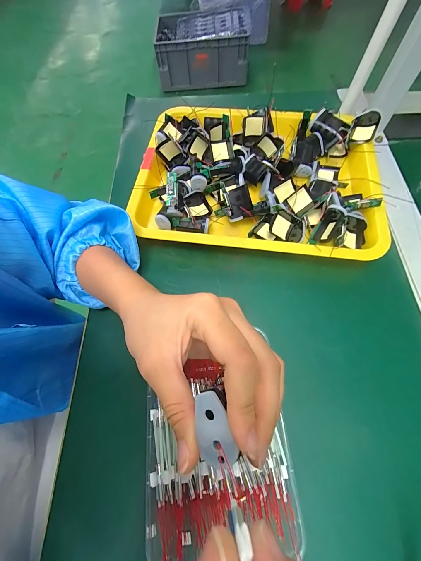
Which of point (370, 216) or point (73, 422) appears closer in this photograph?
point (73, 422)

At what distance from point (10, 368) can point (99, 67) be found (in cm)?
261.5

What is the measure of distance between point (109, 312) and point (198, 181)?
208 millimetres

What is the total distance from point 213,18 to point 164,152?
1.96 meters

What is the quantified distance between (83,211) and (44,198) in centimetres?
4.3

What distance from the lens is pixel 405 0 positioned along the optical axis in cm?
31.1

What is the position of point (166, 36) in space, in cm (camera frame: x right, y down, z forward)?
(-30.4, -168.4, 171.6)

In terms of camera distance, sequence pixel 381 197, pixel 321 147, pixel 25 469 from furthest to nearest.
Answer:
pixel 321 147, pixel 381 197, pixel 25 469

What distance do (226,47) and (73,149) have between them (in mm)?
1152

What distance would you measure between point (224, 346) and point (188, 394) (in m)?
0.04

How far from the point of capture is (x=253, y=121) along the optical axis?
1.239 feet

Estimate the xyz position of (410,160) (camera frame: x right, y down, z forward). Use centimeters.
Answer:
(47.2, -28.4, 61.0)

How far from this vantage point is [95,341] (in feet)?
0.98

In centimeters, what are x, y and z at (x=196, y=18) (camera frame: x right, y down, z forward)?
(-9.0, -170.2, 162.1)

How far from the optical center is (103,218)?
29.2 cm

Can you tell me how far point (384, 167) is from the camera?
1.407ft

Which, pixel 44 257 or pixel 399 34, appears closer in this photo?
pixel 44 257

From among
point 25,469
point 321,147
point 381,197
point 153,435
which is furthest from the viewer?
point 321,147

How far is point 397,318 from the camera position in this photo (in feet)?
0.98

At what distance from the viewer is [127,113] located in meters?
0.46

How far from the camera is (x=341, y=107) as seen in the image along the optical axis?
1.396 ft

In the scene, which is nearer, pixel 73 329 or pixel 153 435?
pixel 153 435

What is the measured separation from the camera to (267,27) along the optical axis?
6.293ft
